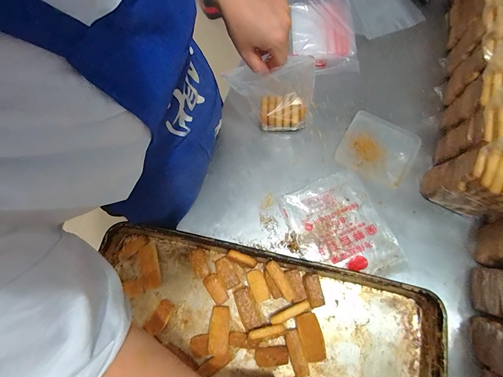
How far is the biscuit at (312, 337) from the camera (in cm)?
44.7
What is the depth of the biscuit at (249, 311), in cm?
46.8
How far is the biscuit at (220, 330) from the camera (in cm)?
45.1
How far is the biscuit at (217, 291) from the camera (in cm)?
48.5
